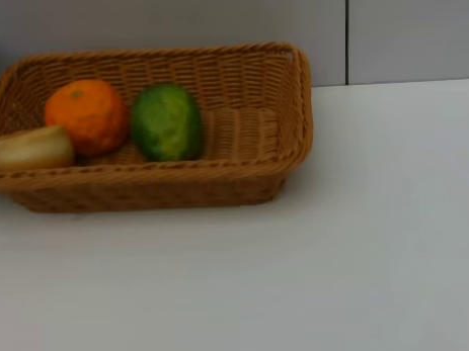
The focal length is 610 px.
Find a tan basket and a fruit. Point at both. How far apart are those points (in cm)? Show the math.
Tan basket: at (251, 90), depth ~ 61.2 cm
Fruit: at (87, 106), depth ~ 53.6 cm
Difference across the image ~ 14.1 cm
Depth difference = 61.2 - 53.6 = 7.6 cm
Distance = sqrt(difference across the image**2 + depth difference**2) = sqrt(14.1**2 + 7.6**2) = 16.0 cm
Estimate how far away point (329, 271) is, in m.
0.475
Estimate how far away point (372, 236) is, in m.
0.499
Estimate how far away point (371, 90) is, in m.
0.647
